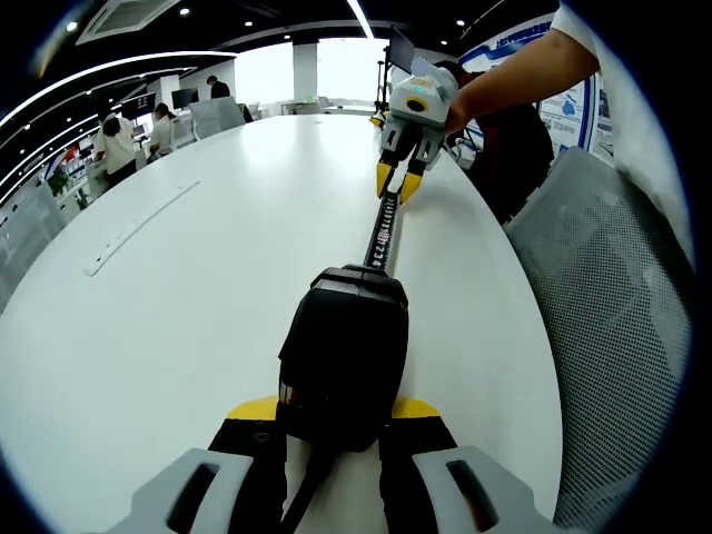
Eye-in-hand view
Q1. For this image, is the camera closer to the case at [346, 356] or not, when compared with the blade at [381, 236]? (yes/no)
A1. yes

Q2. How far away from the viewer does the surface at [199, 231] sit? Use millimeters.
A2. 265 mm

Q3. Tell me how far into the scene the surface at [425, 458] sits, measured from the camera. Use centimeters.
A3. 5.5 cm

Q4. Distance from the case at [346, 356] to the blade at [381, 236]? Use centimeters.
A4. 19.2 cm

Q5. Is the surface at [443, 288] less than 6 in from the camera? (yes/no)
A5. no

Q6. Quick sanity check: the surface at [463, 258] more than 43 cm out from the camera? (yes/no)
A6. no

